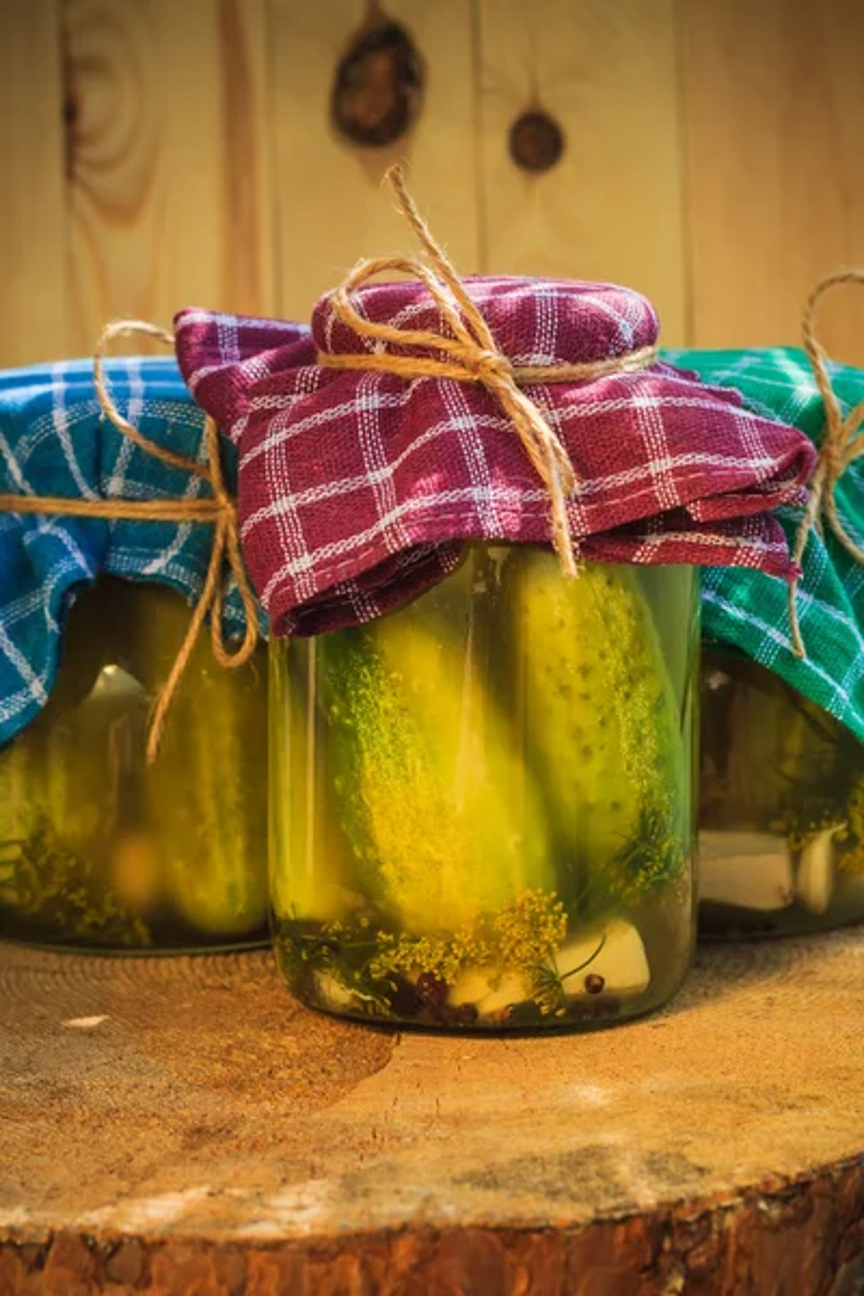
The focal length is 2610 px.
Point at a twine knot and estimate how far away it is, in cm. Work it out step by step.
Pixel: (469, 357)
Endpoints: (374, 262), (577, 482)
Size in the image = sqrt((577 - 374)**2 + (482 - 262)**2) = 299 px
Real size ~ 6.5 cm
Depth = focal length * real size / size in the image = 2610 * 6.5 / 299 = 56.7 cm
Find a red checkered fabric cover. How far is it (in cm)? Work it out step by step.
Pixel: (465, 461)
Endpoints: (206, 409), (811, 456)
Size in the image = sqrt((811 - 206)**2 + (456 - 409)**2) = 607 px
Real size ~ 13.5 cm
Depth = focal length * real size / size in the image = 2610 * 13.5 / 607 = 58.0 cm
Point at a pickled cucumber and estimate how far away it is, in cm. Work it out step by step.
Pixel: (428, 772)
Endpoints: (389, 621), (467, 923)
Size in the image = sqrt((467 - 389)**2 + (923 - 621)**2) = 312 px
Real size ~ 6.9 cm
Depth = focal length * real size / size in the image = 2610 * 6.9 / 312 = 57.7 cm
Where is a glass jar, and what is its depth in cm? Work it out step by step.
Pixel: (491, 798)
Endpoints: (383, 1018), (603, 569)
Size in the image = sqrt((603 - 383)**2 + (1018 - 569)**2) = 500 px
Real size ~ 11.2 cm
Depth = focal length * real size / size in the image = 2610 * 11.2 / 500 = 58.5 cm
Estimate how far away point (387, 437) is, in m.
0.582
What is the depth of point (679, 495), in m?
0.569
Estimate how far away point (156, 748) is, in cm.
64.7
